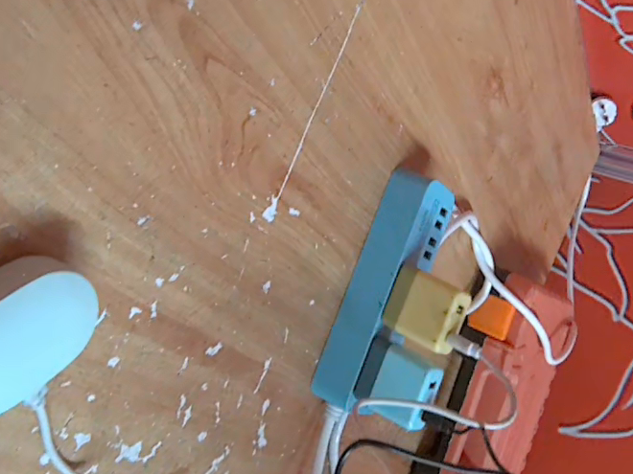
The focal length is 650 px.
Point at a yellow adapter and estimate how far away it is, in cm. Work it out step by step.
Position in the image: (428, 305)
Opposite edges: (390, 295), (459, 327)
Size in pixels = sqrt((459 - 390)^2 + (327 - 295)^2) = 76 px
Actual size ≈ 4.8 cm
Depth = focal length * actual size / size in pixels = 650 * 4.8 / 76 = 41.1 cm
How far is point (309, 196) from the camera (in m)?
0.385
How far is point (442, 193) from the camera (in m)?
0.457
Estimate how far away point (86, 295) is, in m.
0.246
